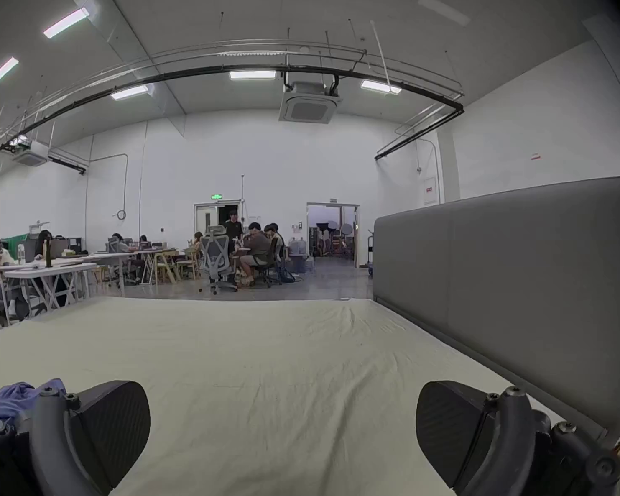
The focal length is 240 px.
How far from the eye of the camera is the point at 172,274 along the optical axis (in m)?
4.806

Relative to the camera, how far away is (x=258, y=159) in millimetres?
7068

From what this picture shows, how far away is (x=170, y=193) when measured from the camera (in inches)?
257.62

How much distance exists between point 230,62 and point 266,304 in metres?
5.865

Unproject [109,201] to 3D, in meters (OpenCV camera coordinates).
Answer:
(-6.749, -1.777, 6.062)

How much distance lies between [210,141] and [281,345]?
7697 millimetres

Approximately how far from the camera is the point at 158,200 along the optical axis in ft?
21.202

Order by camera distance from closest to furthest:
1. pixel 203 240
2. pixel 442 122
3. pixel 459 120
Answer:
pixel 203 240 < pixel 442 122 < pixel 459 120

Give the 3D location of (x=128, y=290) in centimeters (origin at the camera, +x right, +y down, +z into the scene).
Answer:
(-362.0, 79.2, 378.1)

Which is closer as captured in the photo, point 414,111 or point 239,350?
point 239,350

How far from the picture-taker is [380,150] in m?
7.721

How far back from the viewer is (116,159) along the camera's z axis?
6.064 metres

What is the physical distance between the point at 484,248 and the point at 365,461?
0.660 meters

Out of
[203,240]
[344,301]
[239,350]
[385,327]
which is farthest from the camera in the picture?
[203,240]

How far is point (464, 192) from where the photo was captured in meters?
6.408

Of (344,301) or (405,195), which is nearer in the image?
(344,301)

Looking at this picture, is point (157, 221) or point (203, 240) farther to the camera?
point (157, 221)

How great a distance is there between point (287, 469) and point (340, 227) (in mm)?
7779

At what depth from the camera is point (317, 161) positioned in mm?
7412

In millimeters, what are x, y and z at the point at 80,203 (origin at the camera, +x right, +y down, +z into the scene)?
(-8163, -1881, 5768)

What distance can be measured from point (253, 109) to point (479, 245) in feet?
26.807

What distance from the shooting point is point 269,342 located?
0.806 meters

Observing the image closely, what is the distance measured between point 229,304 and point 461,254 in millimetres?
1200
